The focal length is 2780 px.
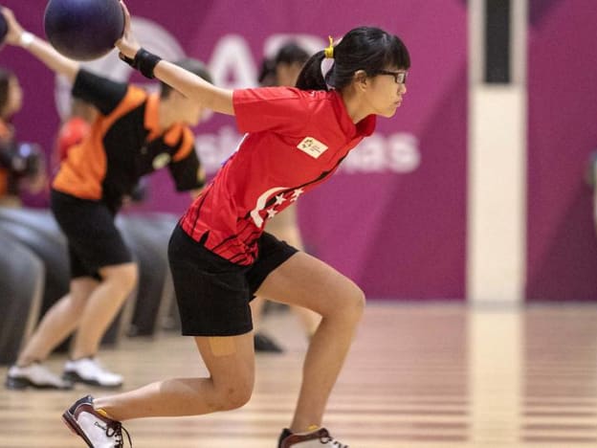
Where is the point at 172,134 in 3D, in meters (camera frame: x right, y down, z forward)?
(-0.58, -0.41, 12.83)

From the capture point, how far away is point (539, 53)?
29370mm

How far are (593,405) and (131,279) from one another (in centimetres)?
231

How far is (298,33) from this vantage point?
2994cm

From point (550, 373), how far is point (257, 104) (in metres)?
7.52

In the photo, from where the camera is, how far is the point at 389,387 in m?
14.1

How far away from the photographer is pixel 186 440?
33.9ft

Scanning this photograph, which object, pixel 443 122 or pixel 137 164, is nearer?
pixel 137 164

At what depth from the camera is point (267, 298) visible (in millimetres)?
8969

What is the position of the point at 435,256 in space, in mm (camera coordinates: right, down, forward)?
(1467, 342, 29731)

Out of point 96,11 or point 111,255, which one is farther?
point 111,255

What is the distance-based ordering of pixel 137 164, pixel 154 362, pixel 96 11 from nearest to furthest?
pixel 96 11
pixel 137 164
pixel 154 362

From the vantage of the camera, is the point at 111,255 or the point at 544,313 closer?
the point at 111,255

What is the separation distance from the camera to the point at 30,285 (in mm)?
15316

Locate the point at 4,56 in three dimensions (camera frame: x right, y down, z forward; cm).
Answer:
(-325, -185, 3079)

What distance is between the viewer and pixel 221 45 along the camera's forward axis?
3022 centimetres

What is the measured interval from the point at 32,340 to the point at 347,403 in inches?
67.6

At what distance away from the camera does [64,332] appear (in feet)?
44.0

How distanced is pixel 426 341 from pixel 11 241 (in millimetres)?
5198

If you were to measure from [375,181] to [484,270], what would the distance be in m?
1.50

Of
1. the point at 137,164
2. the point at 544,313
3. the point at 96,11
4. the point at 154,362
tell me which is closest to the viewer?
the point at 96,11

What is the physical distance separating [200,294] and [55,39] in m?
0.89

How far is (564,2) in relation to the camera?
2934 centimetres
